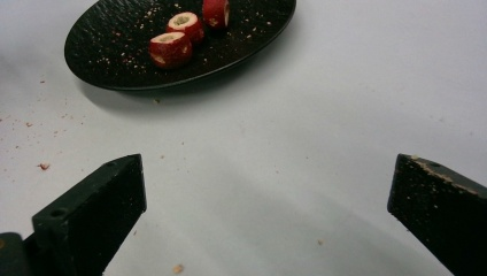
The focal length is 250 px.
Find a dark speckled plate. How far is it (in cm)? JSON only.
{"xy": [111, 32], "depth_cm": 23.6}
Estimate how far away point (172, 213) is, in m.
0.136
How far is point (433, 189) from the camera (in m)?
0.070
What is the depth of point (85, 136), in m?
0.180
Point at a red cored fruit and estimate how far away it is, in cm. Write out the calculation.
Position in the image: (169, 46)
Edge pixels: (149, 50), (192, 50)
Size in the image = 192 - 149 = 43 px
Actual size ≈ 3.0 cm
Distance from the camera = focal length * actual size / size in the image = 250 * 3.0 / 43 = 17.4 cm
